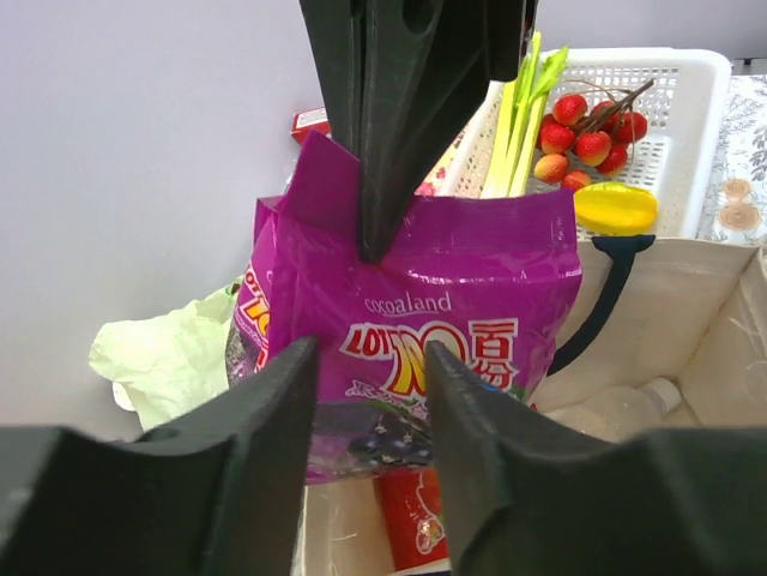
remaining TCP advance to the purple snack packet at (477,276)	1.1 inches
the purple snack packet at (477,276) offset from gripper (L/R)	1.5 inches to the right
